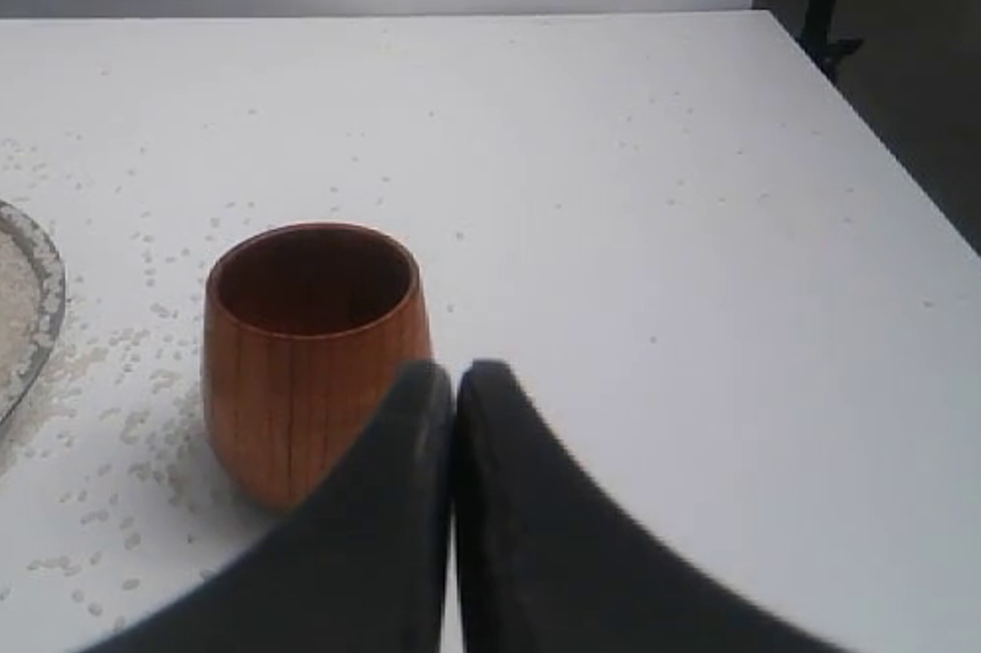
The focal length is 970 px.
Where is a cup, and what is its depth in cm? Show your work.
Pixel: (311, 357)
Opposite edges: (210, 438), (388, 236)
Size in pixels = sqrt((388 - 210)^2 + (438 - 236)^2) = 269 px
Real size ≈ 8.7 cm
Depth = focal length * real size / size in pixels = 970 * 8.7 / 269 = 31.4 cm
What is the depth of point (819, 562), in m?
0.317
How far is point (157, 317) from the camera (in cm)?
41.4
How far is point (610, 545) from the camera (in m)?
0.077
